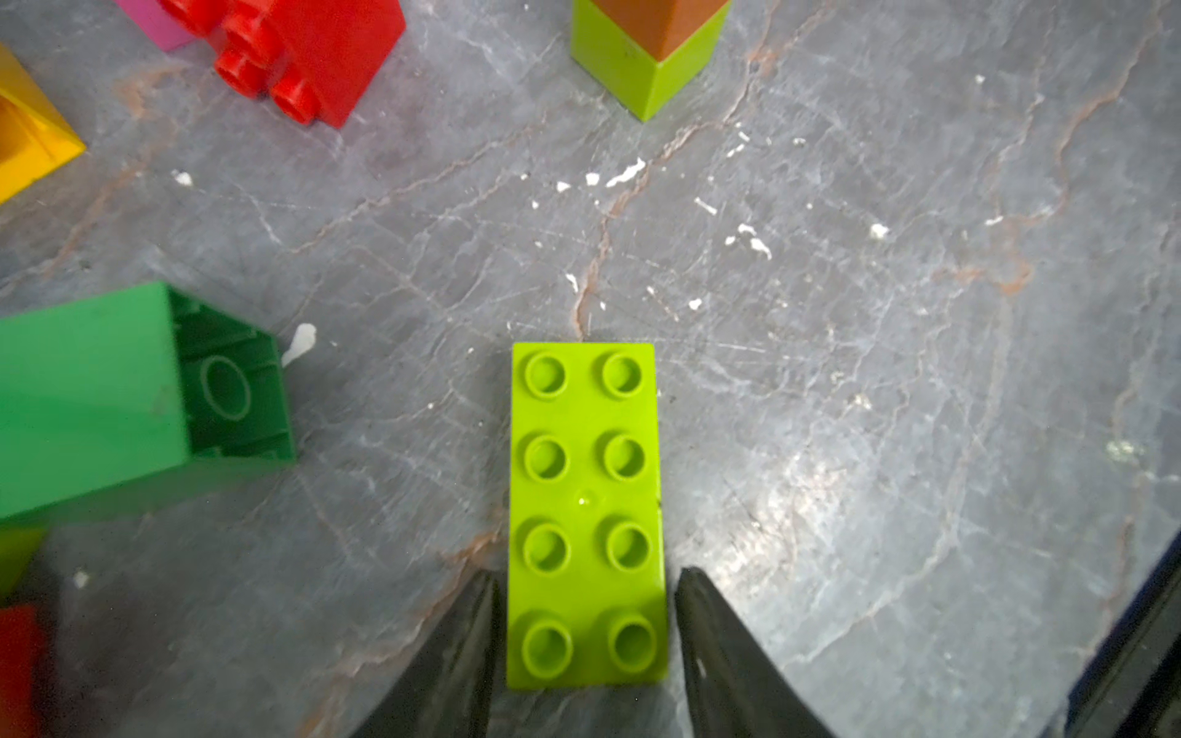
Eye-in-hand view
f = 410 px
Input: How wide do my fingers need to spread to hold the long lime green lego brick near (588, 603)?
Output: That'd be about 0.031 m.
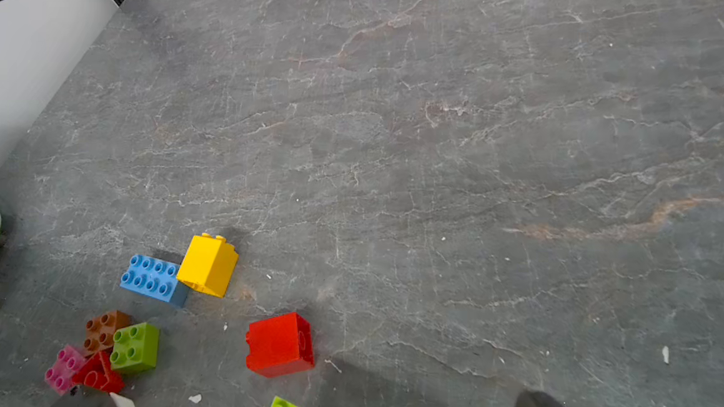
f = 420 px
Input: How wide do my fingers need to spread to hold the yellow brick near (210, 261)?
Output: That'd be about 0.042 m.
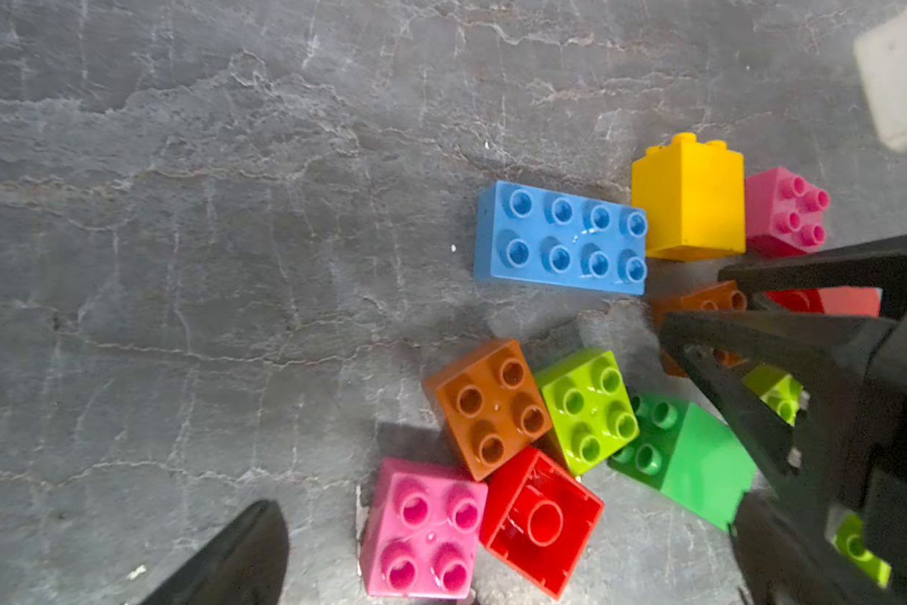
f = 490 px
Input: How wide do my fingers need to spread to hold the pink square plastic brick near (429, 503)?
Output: That'd be about 0.034 m.
